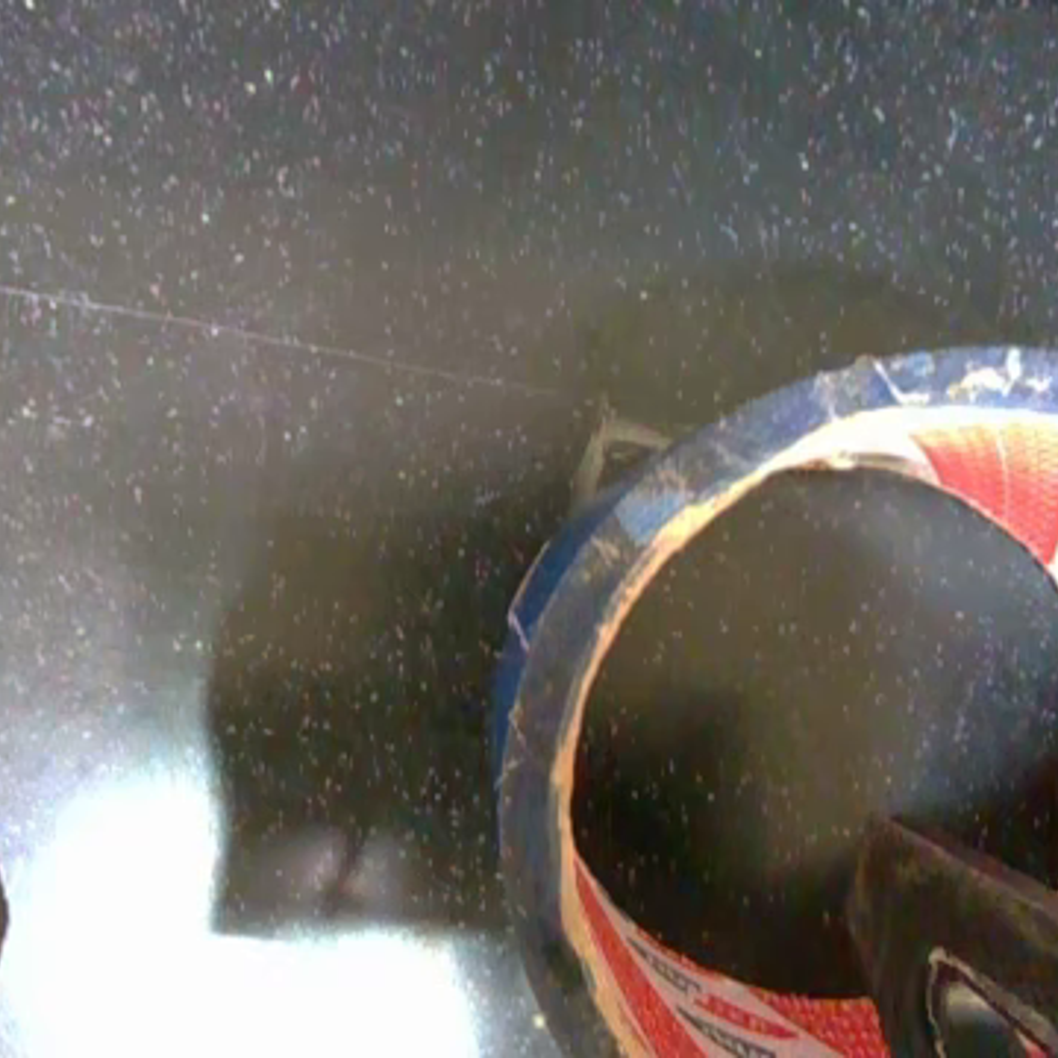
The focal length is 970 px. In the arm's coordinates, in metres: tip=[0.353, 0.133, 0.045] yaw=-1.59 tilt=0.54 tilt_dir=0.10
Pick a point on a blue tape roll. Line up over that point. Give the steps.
Blue tape roll: at (874, 739)
Where the gripper would land: (449, 763)
Error right in the picture ≈ 0.059 m
Error up in the picture ≈ 0.006 m
Picture right, in the arm's axes = (cos(yaw), sin(yaw)) = (cos(-1.59), sin(-1.59)) = (-0.019, -1.000)
Picture up, in the arm's axes = (-sin(yaw), cos(yaw)) = (1.000, -0.019)
Move = error right × picture right + error up × picture up = 0.059 × (-0.019, -1.000) + 0.006 × (1.000, -0.019) = (0.005, -0.059) m
Target = tip + move = (0.353, 0.133) + (0.005, -0.059) = (0.358, 0.074) m
Length of the move = √(0.005² + (-0.059)²) = 0.059 m
Lined up before the move (within 0.02 m)? 0.059 ≥ 0.02, so no
